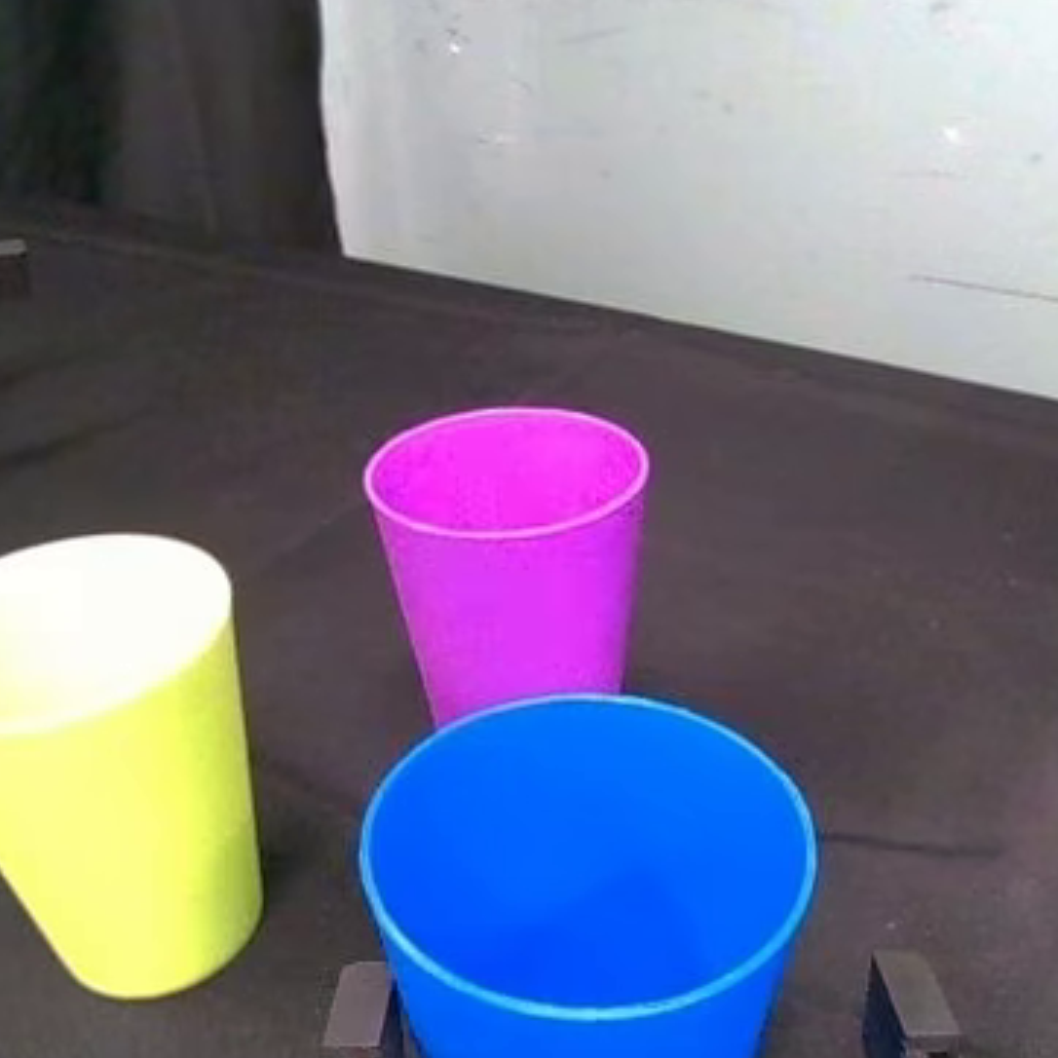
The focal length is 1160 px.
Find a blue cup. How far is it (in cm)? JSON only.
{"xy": [591, 863], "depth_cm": 20.1}
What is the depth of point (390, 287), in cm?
62.7
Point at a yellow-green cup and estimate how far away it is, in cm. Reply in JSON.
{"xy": [59, 682], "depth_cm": 24.0}
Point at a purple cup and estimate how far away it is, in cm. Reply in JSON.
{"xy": [507, 507], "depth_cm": 29.7}
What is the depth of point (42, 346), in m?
0.57
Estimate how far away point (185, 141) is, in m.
0.92
